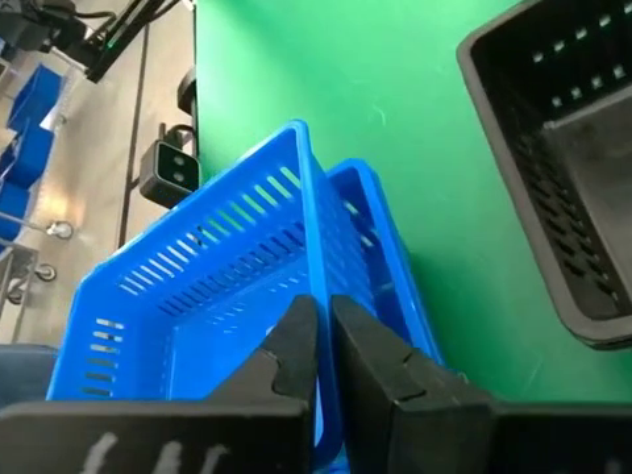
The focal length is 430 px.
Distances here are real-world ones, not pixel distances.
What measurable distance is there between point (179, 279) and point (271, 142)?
9.5 centimetres

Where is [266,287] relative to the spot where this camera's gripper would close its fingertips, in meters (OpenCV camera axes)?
(-0.025, 0.005, 0.094)

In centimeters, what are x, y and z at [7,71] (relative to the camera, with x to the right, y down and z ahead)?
(-256.7, -137.8, 333.0)

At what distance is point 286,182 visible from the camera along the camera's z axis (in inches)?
6.85

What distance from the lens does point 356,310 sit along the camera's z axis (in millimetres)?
96

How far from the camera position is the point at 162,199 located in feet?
1.162

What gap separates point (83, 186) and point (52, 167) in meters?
0.953

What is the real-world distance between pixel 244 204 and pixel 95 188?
10.311 ft

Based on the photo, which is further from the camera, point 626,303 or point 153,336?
point 153,336

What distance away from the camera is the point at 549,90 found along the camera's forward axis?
174 millimetres

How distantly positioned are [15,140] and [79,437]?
389.7 cm

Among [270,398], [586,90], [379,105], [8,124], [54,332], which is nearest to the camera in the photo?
[270,398]

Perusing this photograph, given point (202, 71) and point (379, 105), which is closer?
point (379, 105)

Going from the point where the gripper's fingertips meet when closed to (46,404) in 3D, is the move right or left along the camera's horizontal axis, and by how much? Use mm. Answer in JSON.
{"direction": "left", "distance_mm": 23}

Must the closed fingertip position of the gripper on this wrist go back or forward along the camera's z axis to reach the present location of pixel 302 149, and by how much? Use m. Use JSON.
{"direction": "forward", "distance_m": 0.035}

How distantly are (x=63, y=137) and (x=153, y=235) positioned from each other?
439.0 cm

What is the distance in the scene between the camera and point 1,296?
270.5cm

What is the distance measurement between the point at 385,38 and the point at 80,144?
3807mm

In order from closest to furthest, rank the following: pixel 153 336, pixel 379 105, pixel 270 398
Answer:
pixel 270 398 < pixel 153 336 < pixel 379 105

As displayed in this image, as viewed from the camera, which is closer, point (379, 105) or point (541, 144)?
point (541, 144)

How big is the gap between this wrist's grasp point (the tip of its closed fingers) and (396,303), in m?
0.048

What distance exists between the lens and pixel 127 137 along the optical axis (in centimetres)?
284.8

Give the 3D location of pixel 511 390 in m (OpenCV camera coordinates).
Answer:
(0.076, 0.060, 0.172)

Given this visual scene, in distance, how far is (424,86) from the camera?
0.254m

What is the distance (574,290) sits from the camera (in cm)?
11.8

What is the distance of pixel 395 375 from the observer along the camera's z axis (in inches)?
2.59

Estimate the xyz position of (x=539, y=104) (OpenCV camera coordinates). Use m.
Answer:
(0.088, -0.053, 0.177)
